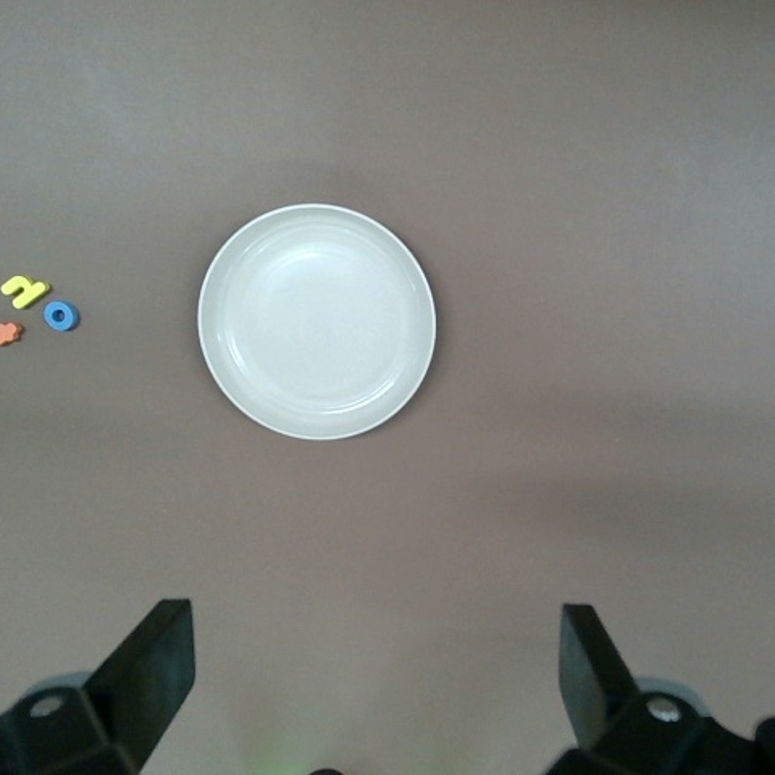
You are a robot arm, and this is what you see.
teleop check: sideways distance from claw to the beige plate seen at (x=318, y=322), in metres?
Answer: 0.077 to the left
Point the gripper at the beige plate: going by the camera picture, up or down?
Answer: up
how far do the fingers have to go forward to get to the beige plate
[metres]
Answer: 0.392
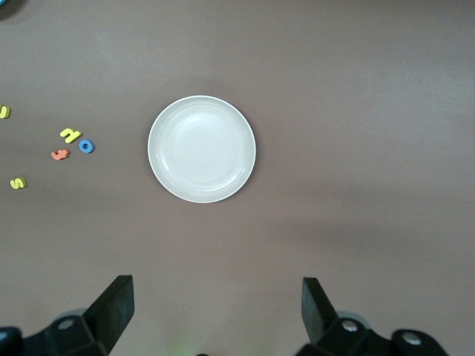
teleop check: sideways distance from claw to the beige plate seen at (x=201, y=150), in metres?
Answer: 0.058 to the left
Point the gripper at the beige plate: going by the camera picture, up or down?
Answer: up
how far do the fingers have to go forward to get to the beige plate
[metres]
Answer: 0.396
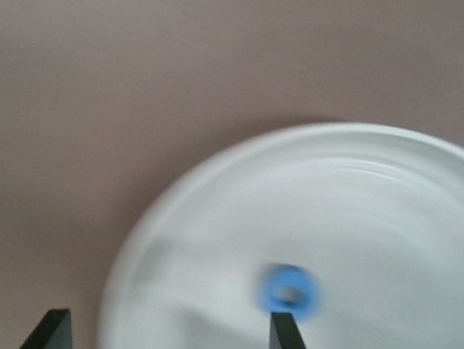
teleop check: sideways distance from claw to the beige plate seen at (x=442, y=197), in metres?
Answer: 0.113 to the right
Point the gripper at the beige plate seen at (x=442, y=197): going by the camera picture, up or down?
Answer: up
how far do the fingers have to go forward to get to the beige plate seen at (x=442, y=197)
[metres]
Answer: 0.038
